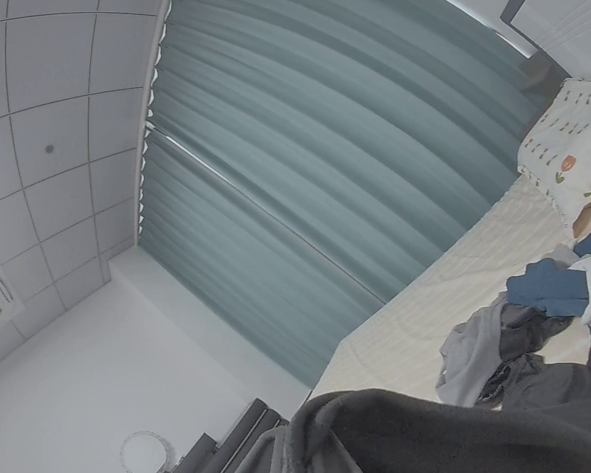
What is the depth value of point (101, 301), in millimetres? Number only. 2958
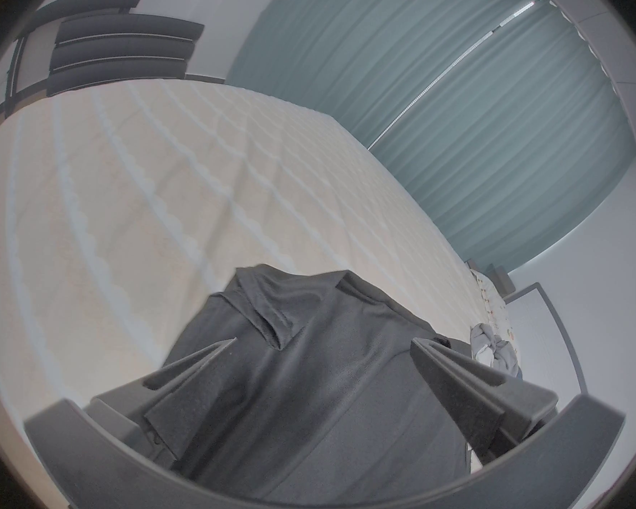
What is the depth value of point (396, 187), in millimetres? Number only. 903
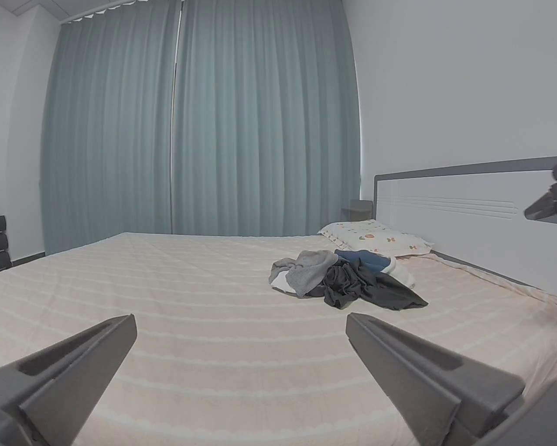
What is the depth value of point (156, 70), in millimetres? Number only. 1620
